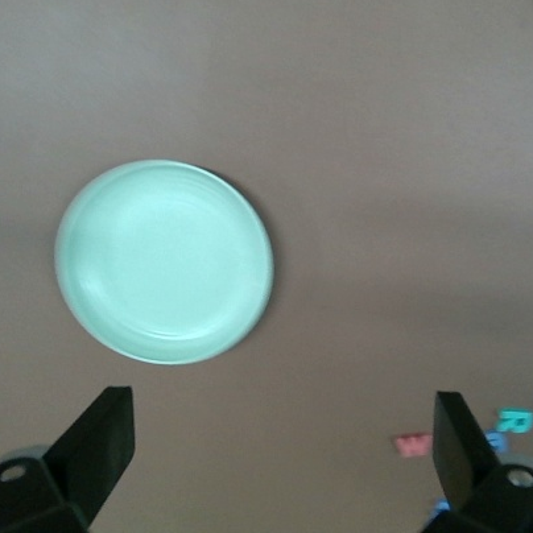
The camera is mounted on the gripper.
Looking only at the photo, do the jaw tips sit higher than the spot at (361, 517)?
Yes.
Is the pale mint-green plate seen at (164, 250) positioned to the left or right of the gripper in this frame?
The answer is left.
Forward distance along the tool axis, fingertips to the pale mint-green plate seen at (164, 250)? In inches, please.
13.5 inches ahead.
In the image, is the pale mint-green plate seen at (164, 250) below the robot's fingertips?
No.
